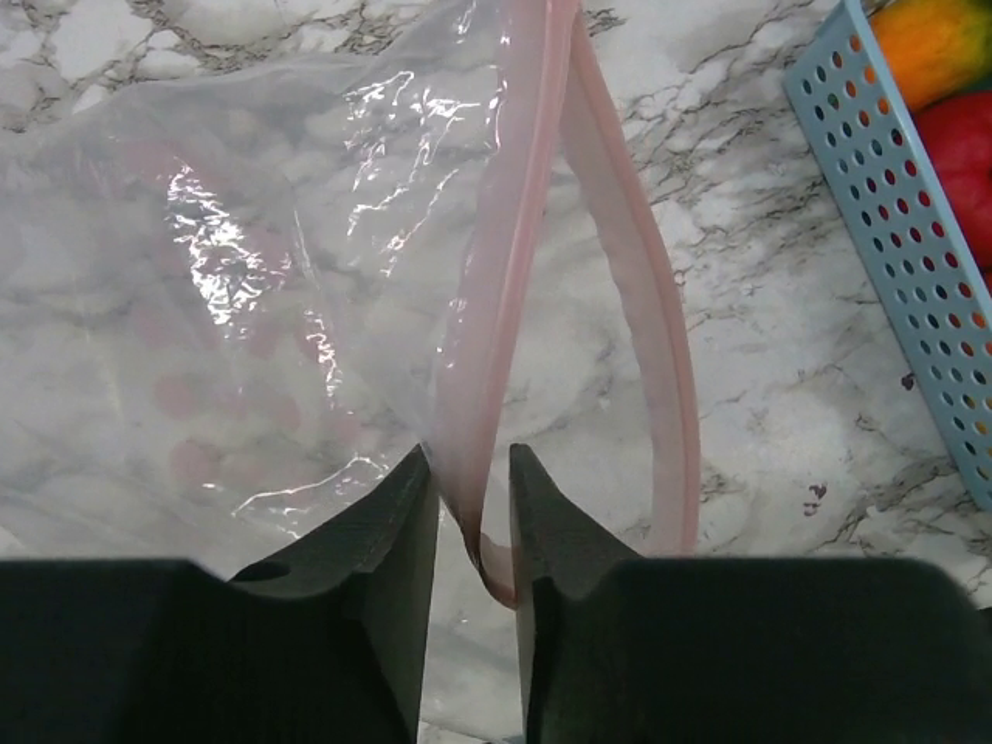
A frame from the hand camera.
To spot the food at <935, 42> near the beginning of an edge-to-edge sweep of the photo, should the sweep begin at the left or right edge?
Right.
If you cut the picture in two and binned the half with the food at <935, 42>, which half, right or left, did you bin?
Right.
